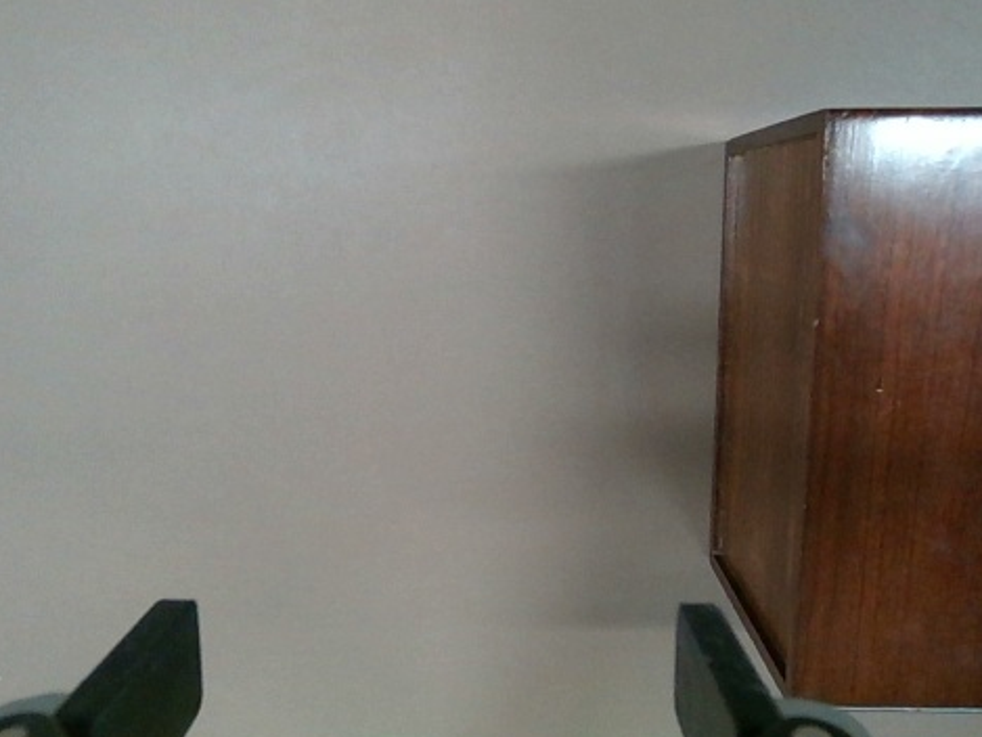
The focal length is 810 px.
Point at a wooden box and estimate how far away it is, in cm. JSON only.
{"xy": [934, 451], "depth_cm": 44.7}
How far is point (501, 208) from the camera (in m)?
0.646
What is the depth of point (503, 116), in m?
0.635
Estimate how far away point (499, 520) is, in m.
0.686
